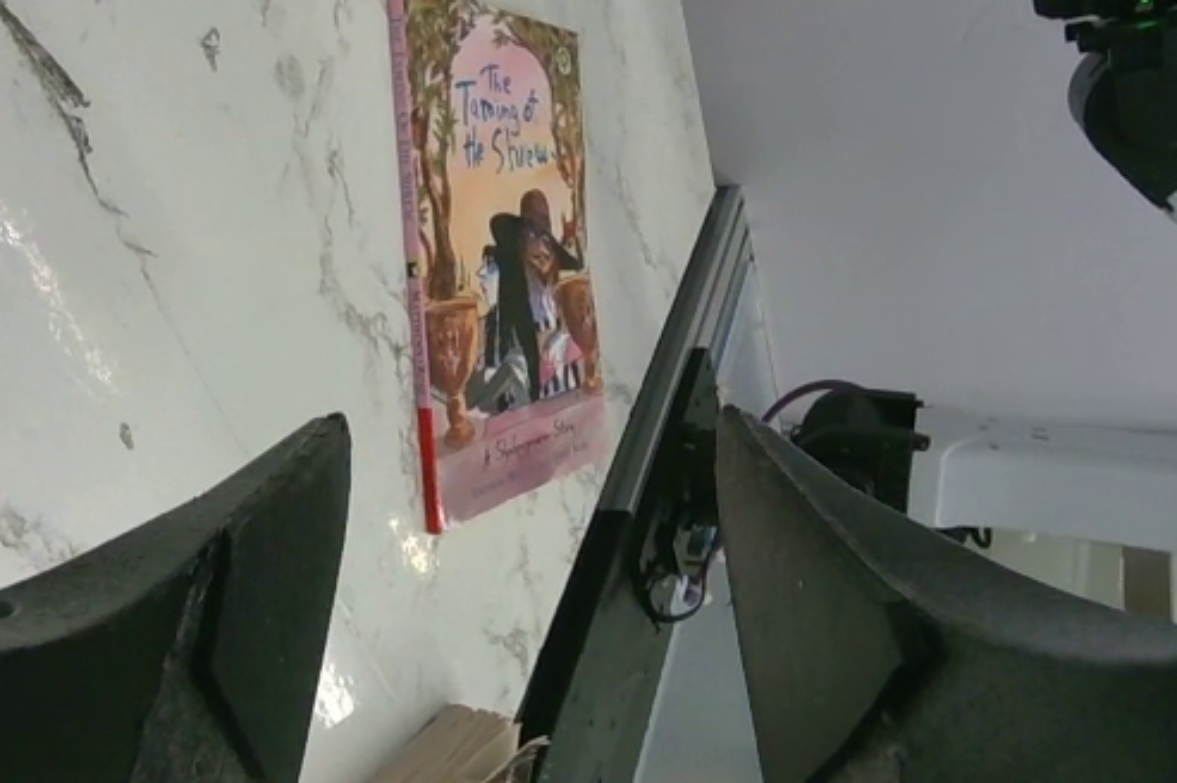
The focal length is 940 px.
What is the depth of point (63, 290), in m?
0.20
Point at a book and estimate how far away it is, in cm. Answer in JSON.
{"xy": [488, 79], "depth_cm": 37.1}
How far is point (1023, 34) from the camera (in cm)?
66.7
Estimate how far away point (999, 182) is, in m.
0.74
